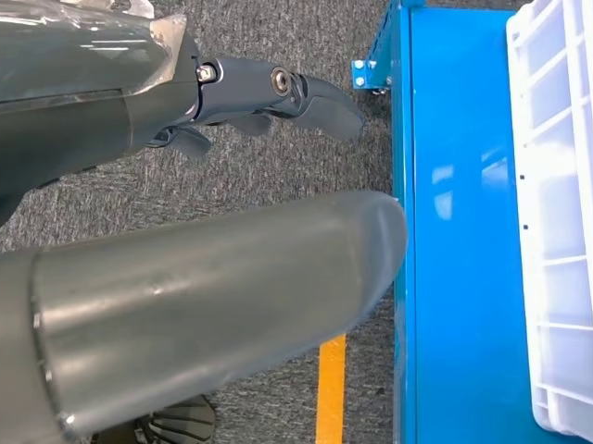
A straight line from the point at (385, 418) to the white tray at pixel (562, 222) would be 39.5 centimeters long.
Of the point at (458, 37) and the white tray at pixel (562, 222), the one in front from the camera's view is the white tray at pixel (562, 222).
The distance between the lens and the point at (422, 80) is 44.6 centimeters.
Between the point at (489, 161) and the point at (333, 27), the one closer to the camera is the point at (489, 161).
Of the point at (385, 418) and the point at (505, 212), the one with the larger depth is the point at (385, 418).
Measured in 3D, the distance from the point at (333, 27) to the point at (458, 37) is 32.3 centimeters.
